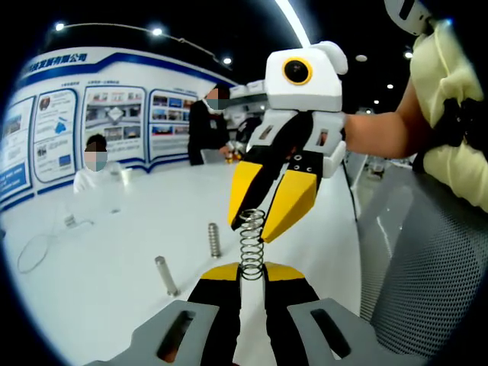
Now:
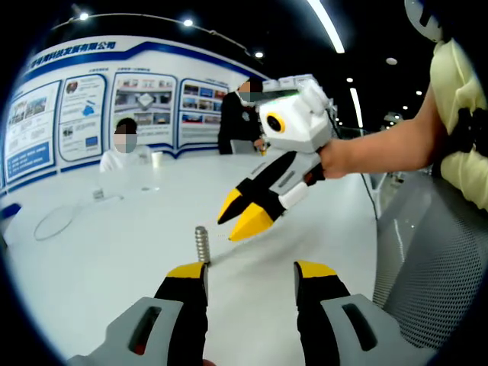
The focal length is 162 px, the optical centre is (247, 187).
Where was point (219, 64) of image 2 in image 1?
[188, 72]
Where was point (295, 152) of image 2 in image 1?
moved
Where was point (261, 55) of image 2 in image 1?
[230, 61]
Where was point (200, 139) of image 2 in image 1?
[171, 150]
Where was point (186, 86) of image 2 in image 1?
[155, 97]
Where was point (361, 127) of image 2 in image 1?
hidden
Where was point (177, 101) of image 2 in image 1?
[146, 113]
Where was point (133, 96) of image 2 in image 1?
[102, 110]
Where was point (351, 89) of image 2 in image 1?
hidden
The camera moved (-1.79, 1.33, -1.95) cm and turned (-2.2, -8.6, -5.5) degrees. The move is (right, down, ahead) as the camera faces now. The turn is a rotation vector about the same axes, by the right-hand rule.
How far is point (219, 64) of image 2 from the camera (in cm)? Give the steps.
Match in image 1: (188, 72)
Lens distortion: too large to triangulate
Depth: about 220.1 cm
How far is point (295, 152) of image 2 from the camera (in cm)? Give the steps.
Match in image 1: it moved, so can't triangulate
Depth: about 19.6 cm
